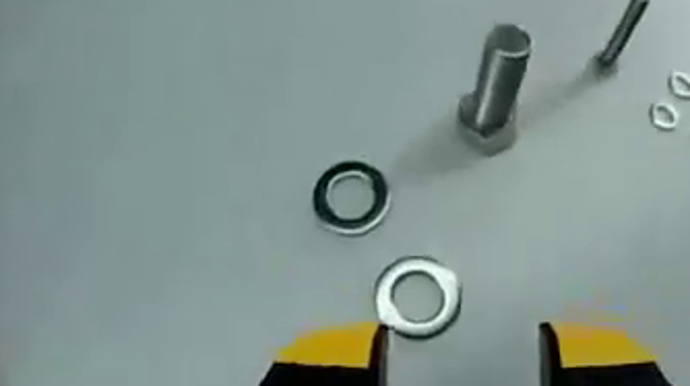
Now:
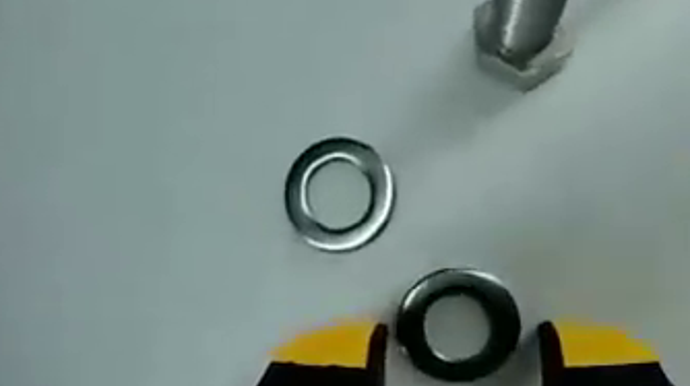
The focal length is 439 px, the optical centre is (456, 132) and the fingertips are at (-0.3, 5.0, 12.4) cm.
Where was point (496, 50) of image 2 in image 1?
[471, 124]
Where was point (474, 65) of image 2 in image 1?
[455, 130]
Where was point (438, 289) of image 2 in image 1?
[408, 271]
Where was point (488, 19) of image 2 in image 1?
[469, 105]
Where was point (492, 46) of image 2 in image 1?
[469, 121]
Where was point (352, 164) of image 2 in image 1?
[364, 180]
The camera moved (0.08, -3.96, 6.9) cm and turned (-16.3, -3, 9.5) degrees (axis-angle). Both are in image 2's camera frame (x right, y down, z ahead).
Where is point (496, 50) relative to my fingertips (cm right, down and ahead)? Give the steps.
Same point in image 1: (471, 124)
Lens distortion: small
Without the rotation = (471, 124) rotated by (16.3, 3, -9.5) degrees = (483, -9)
Disparity in y = -9 - 50 = -59 px
Pixels from centre = -9 - 132 = -141 px
Depth = (focal length * move down - pixels from centre * move ahead) / disparity = (439 * (-3.96) - (-141) * 6.9) / (-59) = (-1738.44 - (-972.9)) / (-59) = -765.54 / (-59) = 13.0 cm
Right of the camera = (x - centre x) * depth / focal length = (496 - 456) * 13.0 / 439 = 1.2 cm
Down from the camera = (y - centre y) * depth / focal length = (50 - 132) * 13.0 / 439 = -2.4 cm
From the fingertips = (right, down, depth) - fingertips = (1.2, -2.4, 13.0) - (-0.3, 5.0, 12.4) = (1.5, -7.4, 0.6) cm
Between the fingers? no
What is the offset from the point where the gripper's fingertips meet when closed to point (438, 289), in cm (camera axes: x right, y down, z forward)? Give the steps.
Same point in image 1: (408, 271)
Lens distortion: small
Without the rotation = (408, 271) rotated by (16.3, 3, -9.5) degrees = (445, 146)
Disparity in y = 146 - 289 = -143 px
Pixels from centre = 146 - 132 = 14 px
Depth = (focal length * move down - pixels from centre * move ahead) / disparity = (439 * (-3.96) - 14 * 6.9) / (-143) = (-1738.44 - 96.6) / (-143) = -1835.04 / (-143) = 12.8 cm
Right of the camera ~ -0.5 cm
Down from the camera ~ 4.9 cm
From the fingertips = (right, down, depth) - fingertips = (-0.5, 4.9, 12.8) - (-0.3, 5.0, 12.4) = (-0.2, -0.1, 0.4) cm
Between the fingers? yes
